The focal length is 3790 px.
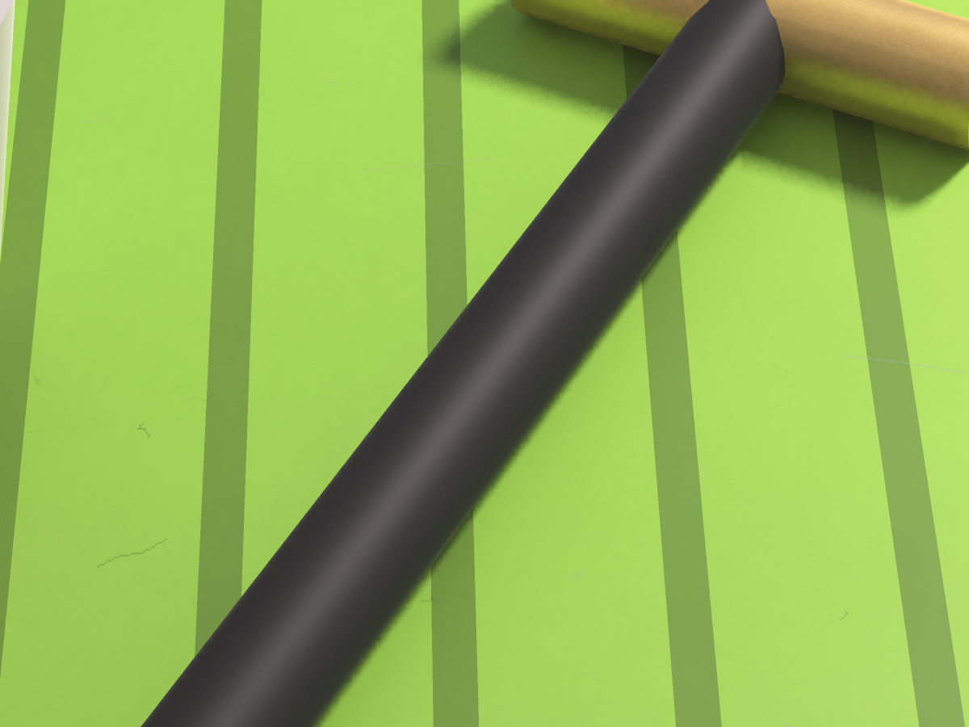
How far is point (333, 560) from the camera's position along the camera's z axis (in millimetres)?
699

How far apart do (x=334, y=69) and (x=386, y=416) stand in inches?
5.43

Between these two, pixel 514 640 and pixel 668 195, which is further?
pixel 668 195

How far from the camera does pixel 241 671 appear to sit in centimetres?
67.9

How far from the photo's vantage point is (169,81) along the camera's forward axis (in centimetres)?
84.3

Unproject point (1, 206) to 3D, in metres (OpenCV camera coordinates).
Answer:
(-0.099, -0.032, 0.773)

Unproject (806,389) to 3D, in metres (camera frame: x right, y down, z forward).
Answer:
(0.065, 0.005, 0.767)

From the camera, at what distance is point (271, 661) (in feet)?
2.24

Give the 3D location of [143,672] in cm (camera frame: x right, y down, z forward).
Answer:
(-6.4, 5.8, 71.4)

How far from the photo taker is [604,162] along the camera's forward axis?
781mm

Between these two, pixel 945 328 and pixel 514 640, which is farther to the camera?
pixel 945 328

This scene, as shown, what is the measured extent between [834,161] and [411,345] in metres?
0.11

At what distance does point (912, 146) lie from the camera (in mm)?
823

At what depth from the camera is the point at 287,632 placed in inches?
27.03

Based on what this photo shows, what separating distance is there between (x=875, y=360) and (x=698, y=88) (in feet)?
0.24

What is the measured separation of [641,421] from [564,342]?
24mm

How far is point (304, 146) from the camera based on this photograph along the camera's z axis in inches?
32.53

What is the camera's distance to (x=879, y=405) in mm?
764

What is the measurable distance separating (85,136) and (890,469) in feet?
0.65

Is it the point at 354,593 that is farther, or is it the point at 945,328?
the point at 945,328

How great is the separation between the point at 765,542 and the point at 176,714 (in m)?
0.13
